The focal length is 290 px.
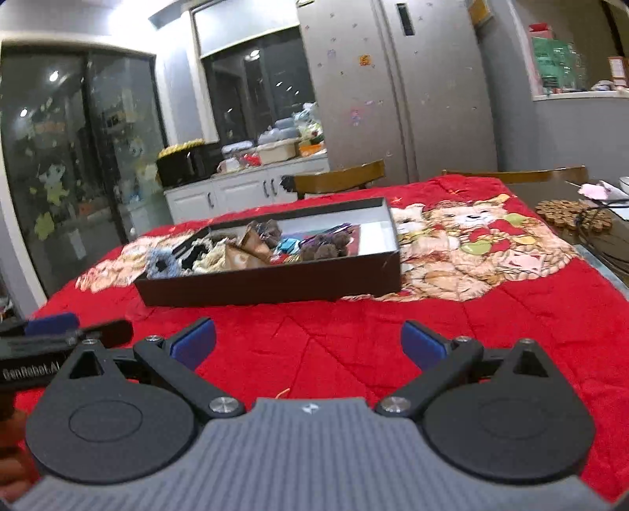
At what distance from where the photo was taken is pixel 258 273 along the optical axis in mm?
284

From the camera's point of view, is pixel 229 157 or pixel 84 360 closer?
pixel 84 360

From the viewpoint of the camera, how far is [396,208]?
50.3 cm

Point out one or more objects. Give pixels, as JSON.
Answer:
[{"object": "round wooden trivet", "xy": [572, 214]}]

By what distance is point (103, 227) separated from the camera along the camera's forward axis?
5.458ft

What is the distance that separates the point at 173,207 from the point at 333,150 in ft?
4.758

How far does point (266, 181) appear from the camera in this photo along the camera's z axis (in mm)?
1962

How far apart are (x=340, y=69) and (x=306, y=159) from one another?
0.692 meters

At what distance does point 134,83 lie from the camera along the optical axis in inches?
73.15

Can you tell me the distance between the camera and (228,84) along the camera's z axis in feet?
7.218

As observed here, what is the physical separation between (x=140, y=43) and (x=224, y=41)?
2.582ft

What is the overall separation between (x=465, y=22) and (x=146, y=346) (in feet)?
5.832

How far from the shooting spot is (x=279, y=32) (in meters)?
1.923

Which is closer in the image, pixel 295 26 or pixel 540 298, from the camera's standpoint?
pixel 540 298

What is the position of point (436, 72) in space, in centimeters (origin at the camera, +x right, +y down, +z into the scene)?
(63.1, -89.9, 118.7)

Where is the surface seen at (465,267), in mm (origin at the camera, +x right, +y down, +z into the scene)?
(162, 18, 280)

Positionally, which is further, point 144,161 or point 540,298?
point 144,161

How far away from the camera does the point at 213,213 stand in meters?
2.126
